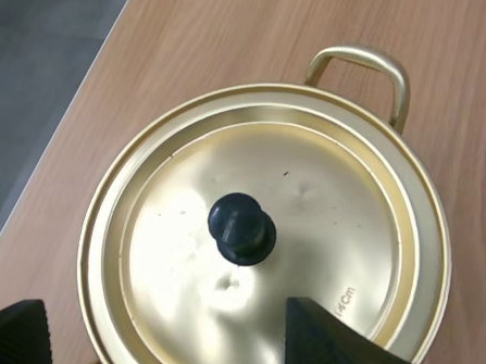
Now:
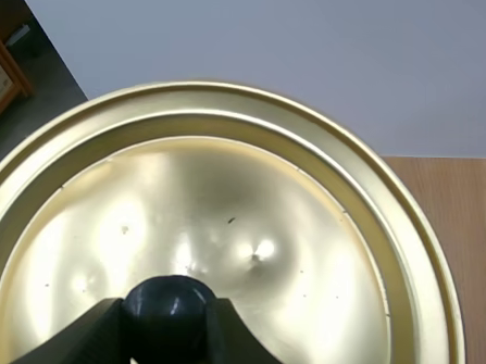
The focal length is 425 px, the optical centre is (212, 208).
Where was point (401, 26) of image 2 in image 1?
out of view
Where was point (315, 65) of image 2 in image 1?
out of view
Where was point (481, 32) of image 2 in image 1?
out of view
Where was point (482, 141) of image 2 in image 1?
out of view
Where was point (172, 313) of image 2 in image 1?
moved
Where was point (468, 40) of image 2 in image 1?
out of view
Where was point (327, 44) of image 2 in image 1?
out of view
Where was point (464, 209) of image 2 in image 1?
out of view
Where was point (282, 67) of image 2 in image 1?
out of view
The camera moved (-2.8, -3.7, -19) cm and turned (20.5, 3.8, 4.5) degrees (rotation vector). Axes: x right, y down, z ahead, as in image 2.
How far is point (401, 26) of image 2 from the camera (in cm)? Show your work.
Same point in image 1: out of view, so can't triangulate
Depth by eye ≈ 42.1 cm
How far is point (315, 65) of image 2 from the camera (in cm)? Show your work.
Same point in image 1: out of view, so can't triangulate
Depth by eye ≈ 48.3 cm
